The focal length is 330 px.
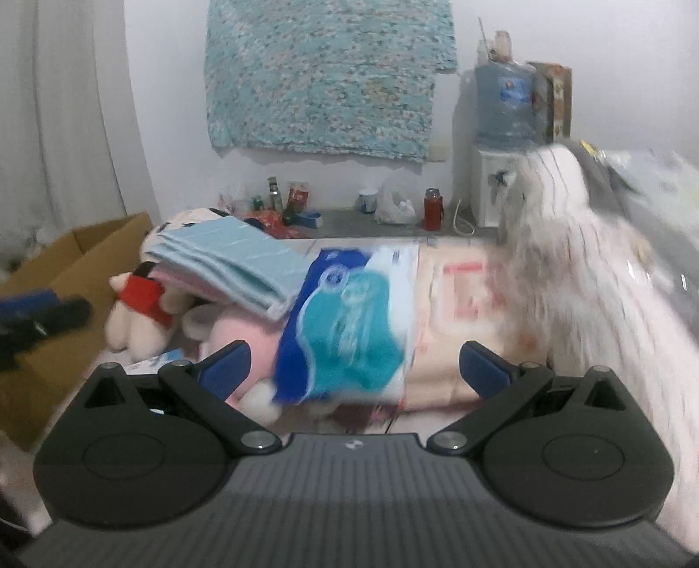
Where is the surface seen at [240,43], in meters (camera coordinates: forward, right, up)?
(1.329, -0.633, 1.292)

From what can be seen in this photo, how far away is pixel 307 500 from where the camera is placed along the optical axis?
0.145 ft

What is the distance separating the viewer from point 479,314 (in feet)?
0.660

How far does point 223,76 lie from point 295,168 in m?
0.719

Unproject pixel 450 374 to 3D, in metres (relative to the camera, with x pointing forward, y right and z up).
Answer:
(0.178, 0.053, -0.053)

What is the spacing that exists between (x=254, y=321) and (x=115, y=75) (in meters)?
1.829

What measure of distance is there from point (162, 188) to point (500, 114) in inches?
64.51

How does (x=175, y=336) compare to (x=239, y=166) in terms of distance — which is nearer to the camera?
(x=175, y=336)

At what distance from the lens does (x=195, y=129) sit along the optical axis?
5.122 feet

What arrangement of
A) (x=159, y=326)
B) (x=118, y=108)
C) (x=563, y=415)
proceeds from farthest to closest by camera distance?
(x=118, y=108) > (x=159, y=326) > (x=563, y=415)

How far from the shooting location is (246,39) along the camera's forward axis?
1.312 m

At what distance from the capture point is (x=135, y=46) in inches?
40.34

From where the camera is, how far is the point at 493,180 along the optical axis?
4.215ft

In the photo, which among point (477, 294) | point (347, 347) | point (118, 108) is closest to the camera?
point (347, 347)

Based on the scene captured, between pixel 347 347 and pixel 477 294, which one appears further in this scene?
pixel 477 294

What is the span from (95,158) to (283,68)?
3.773 feet

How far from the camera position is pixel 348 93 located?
1416 millimetres

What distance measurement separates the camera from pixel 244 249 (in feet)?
0.862

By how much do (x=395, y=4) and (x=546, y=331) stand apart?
1642 millimetres

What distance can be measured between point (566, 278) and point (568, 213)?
0.150 ft

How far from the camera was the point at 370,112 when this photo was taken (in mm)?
1449

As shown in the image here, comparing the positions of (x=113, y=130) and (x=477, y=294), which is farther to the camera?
(x=113, y=130)

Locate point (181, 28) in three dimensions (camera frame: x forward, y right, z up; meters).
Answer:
(1.242, -1.024, 1.479)
